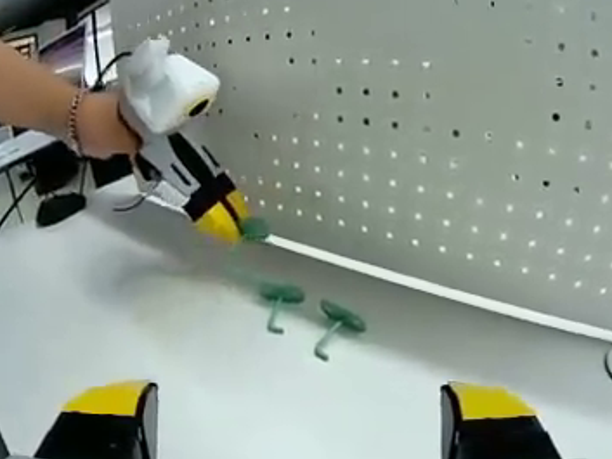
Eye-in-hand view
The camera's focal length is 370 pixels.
For this photo, is the spot at pixel 221,338 or the spot at pixel 279,447 closer to the camera?

the spot at pixel 279,447

Could you figure out which of the spot at pixel 477,404 and the spot at pixel 181,224 is farther away?

the spot at pixel 181,224

Say the depth of the spot at pixel 467,284. Round it.

about 0.31 m

